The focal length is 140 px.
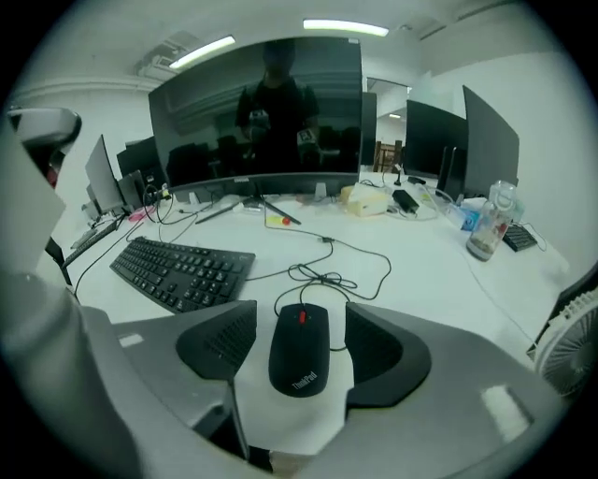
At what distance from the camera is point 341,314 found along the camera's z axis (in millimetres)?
166

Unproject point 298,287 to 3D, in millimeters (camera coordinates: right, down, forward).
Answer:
(-3, 79, 203)

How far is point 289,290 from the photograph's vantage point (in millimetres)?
198

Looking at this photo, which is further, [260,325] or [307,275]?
[307,275]

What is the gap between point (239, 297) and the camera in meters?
0.187

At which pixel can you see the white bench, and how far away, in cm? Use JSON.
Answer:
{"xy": [421, 280], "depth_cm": 19.6}

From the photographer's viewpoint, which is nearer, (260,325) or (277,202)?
(260,325)

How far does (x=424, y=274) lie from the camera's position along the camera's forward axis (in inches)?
8.03

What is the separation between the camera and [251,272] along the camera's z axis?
0.228 metres

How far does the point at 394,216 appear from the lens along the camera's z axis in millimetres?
368

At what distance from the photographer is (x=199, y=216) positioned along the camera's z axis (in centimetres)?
42.1

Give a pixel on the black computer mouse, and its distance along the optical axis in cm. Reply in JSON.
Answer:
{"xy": [300, 352], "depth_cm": 10.6}

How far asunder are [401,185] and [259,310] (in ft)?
2.415

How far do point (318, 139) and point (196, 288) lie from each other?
14.92 inches

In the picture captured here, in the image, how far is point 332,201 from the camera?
1.491 feet

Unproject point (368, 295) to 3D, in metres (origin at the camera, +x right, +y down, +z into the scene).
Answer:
(0.101, 0.089, 0.188)

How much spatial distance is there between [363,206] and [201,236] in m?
0.434

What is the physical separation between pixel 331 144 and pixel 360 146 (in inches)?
2.84

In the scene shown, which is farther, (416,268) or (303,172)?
(303,172)
